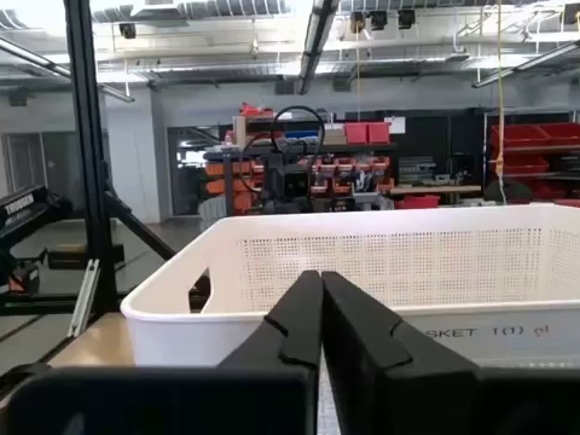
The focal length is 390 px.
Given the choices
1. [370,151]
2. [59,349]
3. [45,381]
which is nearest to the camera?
[45,381]

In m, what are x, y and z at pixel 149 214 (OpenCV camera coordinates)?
(-1.877, -0.040, 5.164)

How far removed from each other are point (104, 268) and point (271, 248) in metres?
0.467

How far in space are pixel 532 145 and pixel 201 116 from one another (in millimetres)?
3804

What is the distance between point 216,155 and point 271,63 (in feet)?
7.500

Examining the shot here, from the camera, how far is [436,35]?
417.9cm

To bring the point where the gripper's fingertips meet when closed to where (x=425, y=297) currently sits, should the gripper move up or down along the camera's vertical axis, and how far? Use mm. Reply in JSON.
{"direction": "down", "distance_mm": 71}

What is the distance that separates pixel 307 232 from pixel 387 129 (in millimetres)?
2059

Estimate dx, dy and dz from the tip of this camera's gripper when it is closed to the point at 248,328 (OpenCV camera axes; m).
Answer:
(-0.024, 0.025, 0.046)

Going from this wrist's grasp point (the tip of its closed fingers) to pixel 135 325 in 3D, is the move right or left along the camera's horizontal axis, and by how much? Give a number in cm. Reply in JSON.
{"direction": "left", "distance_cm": 7.1}

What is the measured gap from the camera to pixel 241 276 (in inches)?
17.03

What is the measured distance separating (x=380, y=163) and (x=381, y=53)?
2673 mm

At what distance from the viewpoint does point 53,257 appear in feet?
11.073

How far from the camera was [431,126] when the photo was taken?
4.601m

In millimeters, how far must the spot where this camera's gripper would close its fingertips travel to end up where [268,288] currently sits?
341

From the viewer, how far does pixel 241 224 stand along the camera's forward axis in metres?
0.439

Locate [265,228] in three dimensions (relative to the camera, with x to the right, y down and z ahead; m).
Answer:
(-0.028, 0.013, 0.441)

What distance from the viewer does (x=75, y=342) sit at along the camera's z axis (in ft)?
2.082

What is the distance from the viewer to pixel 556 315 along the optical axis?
15.8cm

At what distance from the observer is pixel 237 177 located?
2.588m

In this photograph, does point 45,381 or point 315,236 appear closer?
point 45,381

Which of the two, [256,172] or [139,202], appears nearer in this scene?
[256,172]

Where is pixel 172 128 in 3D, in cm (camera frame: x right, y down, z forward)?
(-155.9, -117.3, 513.2)

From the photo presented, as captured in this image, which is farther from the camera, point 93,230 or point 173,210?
point 173,210

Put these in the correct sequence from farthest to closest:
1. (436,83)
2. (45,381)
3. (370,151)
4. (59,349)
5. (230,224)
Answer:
(436,83), (370,151), (59,349), (230,224), (45,381)

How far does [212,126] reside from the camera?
5.136m
